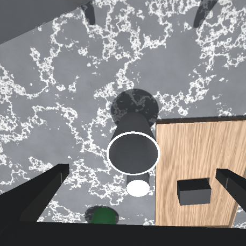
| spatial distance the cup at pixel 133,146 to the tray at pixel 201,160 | 15.6 centimetres |
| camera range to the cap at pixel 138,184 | 38.3 centimetres |
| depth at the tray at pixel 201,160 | 38.3 centimetres |
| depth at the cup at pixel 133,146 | 34.1 centimetres |
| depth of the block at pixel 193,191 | 38.3 centimetres |
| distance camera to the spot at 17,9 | 111.3 centimetres |
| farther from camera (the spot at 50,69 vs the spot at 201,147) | the spot at 201,147 |
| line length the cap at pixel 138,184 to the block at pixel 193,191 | 11.9 centimetres |
